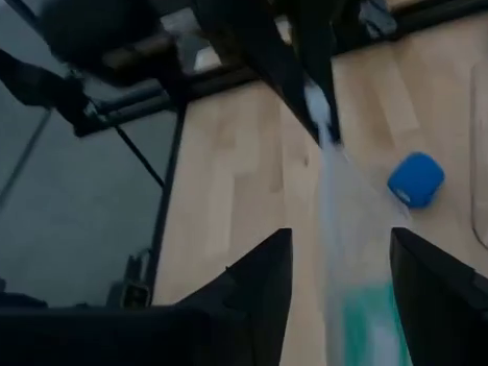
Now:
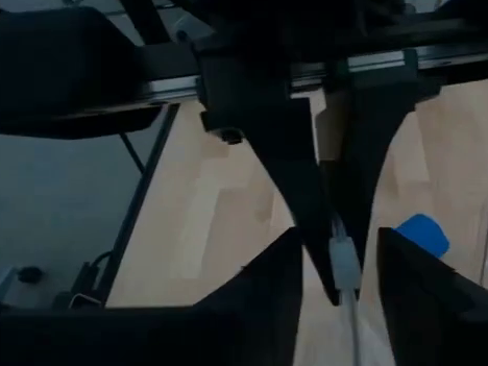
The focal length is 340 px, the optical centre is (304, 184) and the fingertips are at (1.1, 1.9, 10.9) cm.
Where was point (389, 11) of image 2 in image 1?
out of view
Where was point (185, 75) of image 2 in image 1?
[183, 7]
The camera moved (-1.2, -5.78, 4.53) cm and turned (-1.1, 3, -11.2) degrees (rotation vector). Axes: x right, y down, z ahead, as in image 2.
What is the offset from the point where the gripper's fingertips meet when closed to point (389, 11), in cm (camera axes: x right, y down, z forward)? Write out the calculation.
Same point in image 1: out of view, so can't triangulate
Depth ≈ 10.8 cm
Right of the camera = (x − centre x) × depth ÷ focal length = (389 − 304) × 10.8 ÷ 340 = 2.7 cm
Down from the camera = (y − centre y) × depth ÷ focal length = (11 − 184) × 10.8 ÷ 340 = -5.5 cm
Offset = (right, down, depth) − fingertips = (2.7, -5.5, 10.8) − (1.1, 1.9, 10.9) = (1.6, -7.4, -0.1) cm
If I closed now, would that point be between the fingertips? no
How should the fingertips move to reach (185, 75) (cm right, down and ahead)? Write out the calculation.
Same point in image 1: (183, 7)
Lens distortion: small
Corrected for the turn = (183, 7) rotated by (1.1, -3, 11.2) degrees = (200, -27)
Disparity in y = -27 − 75 = -102 px
Pixels from centre = -27 − 184 = -211 px
Depth = (focal length × move down − pixels from centre × move ahead) ÷ disparity = (340 × (-5.78) − (-211) × 4.53) ÷ (-102) = (-1965.2 − (-955.83)) ÷ (-102) = -1009.37 ÷ (-102) = 9.9 cm
Right of the camera = (x − centre x) × depth ÷ focal length = (185 − 304) × 9.9 ÷ 340 = -3.5 cm
Down from the camera = (y − centre y) × depth ÷ focal length = (75 − 184) × 9.9 ÷ 340 = -3.2 cm
Offset = (right, down, depth) − fingertips = (-3.5, -3.2, 9.9) − (1.1, 1.9, 10.9) = (-4.6, -5.1, -1.0) cm
If I closed now, would that point be between the fingertips? no
